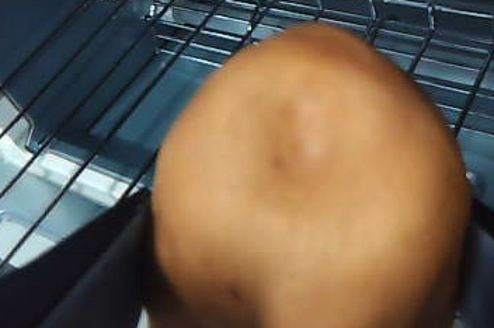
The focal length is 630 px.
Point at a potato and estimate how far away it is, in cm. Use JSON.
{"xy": [306, 224], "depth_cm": 9.4}
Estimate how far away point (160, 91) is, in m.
0.308
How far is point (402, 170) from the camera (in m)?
0.099
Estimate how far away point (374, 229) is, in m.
0.095
